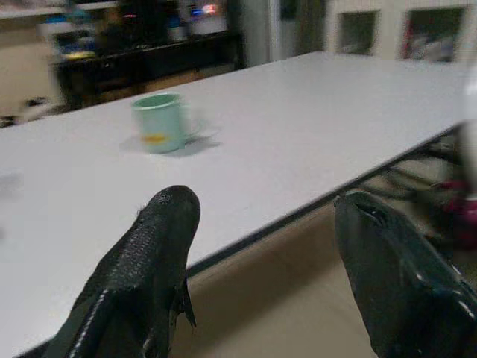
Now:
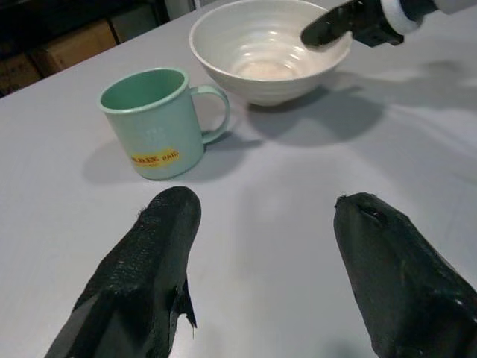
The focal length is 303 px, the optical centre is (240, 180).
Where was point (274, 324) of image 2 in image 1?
hidden
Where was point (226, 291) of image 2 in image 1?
hidden
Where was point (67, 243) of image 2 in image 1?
[93, 172]
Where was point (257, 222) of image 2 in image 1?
[192, 179]
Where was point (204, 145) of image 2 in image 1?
[192, 143]
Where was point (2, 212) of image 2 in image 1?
[69, 155]
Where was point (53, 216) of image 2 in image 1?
[93, 160]
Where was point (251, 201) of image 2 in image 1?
[197, 170]
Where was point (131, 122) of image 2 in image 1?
[144, 112]
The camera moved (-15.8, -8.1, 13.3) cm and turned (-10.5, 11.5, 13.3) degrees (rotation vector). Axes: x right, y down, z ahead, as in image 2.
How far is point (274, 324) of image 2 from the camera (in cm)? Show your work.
Same point in image 1: hidden, so can't triangulate
Estimated depth ≈ 18.0 cm
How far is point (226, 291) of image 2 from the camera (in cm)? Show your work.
Same point in image 1: hidden, so can't triangulate
Estimated depth ≈ 20.1 cm
